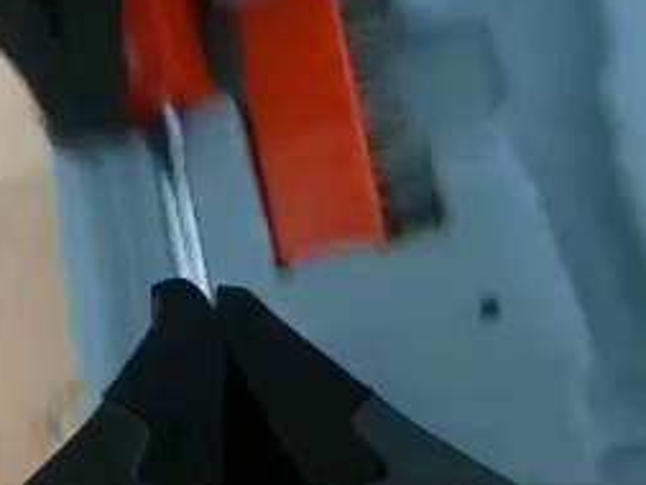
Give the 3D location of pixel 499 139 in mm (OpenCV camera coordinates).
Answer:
(25, -15, 128)

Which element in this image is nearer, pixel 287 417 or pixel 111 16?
pixel 287 417

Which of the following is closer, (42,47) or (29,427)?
(42,47)

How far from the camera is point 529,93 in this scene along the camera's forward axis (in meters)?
0.129

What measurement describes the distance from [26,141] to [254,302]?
8.9cm

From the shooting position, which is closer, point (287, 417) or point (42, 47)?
point (287, 417)

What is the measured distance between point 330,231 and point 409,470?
6.6 cm

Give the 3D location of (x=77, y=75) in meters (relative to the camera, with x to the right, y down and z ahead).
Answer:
(-0.036, -0.024, 0.116)

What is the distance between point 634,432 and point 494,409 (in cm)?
1.7

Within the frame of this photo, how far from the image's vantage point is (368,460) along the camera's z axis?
0.220 feet

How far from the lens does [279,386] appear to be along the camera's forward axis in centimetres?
7.9

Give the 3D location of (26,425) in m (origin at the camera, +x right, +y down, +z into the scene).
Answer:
(-0.057, 0.036, 0.154)

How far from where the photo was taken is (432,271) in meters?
0.126

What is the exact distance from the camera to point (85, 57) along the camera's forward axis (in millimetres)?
115

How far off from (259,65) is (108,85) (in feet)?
0.092

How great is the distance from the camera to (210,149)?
0.134m

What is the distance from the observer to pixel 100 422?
0.068m

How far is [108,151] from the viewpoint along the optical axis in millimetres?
133

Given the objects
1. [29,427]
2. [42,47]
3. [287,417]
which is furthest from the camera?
[29,427]

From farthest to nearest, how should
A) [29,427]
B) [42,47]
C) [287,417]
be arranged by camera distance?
[29,427] > [42,47] > [287,417]

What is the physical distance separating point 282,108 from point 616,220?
0.050 meters

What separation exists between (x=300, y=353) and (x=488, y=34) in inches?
2.67

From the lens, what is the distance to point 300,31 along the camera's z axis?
137mm
